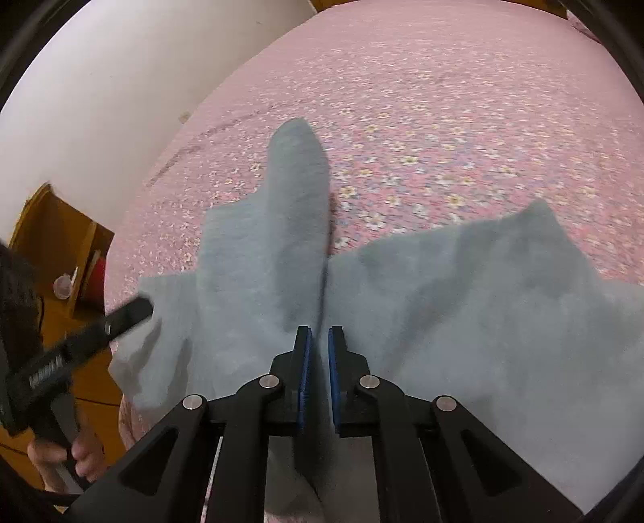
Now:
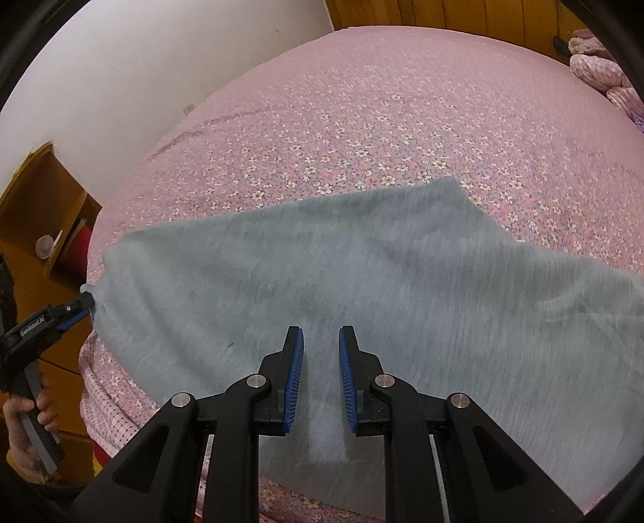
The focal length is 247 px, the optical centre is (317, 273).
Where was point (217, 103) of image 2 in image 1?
[212, 110]
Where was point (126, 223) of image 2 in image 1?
[135, 270]
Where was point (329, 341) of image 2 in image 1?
hidden
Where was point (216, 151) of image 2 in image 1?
[220, 171]
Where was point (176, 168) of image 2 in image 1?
[178, 197]
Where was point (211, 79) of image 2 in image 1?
[202, 83]
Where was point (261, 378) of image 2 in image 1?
on the gripper
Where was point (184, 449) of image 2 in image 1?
on the gripper
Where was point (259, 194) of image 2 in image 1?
hidden
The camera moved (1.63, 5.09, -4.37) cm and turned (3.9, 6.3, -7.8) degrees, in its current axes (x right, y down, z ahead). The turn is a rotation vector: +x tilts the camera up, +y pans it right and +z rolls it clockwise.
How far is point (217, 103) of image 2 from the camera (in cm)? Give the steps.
Same point in image 1: (212, 110)
Lens distortion: too large to triangulate
Estimated depth ≈ 42.4 cm
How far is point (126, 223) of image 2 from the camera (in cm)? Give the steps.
Same point in image 1: (135, 270)
Lens distortion: too large to triangulate
Estimated depth ≈ 27.1 cm
